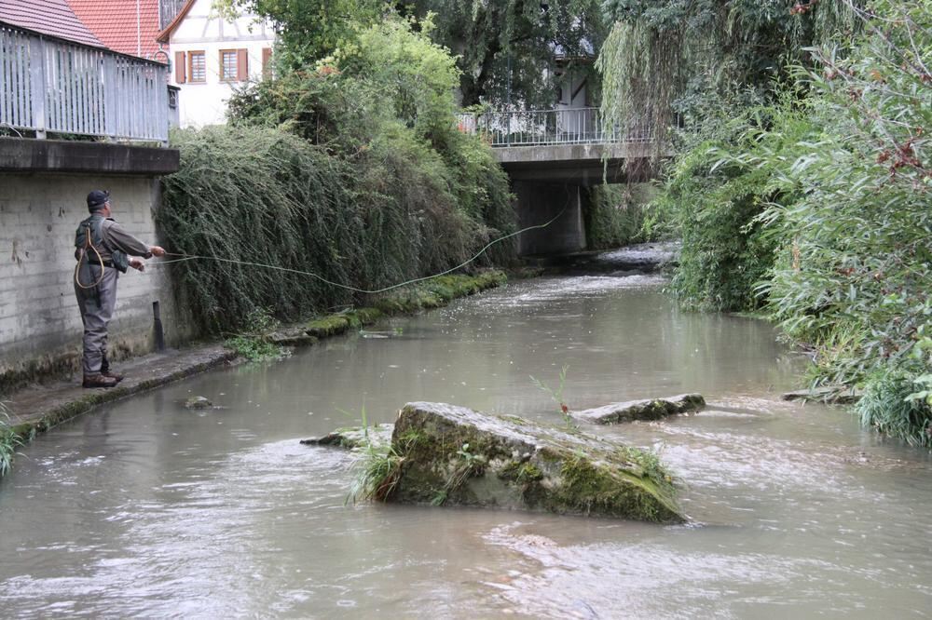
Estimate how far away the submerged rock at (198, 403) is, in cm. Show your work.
Endpoints: (185, 403), (212, 403)
Real span: about 27.5 cm
Span in pixels = 212 - 185 = 27 px
Focal length: about 1050 px
Distance from the camera = focal length * real span / span in pixels = 1050 * 27.5 / 27 = 1069.4 cm
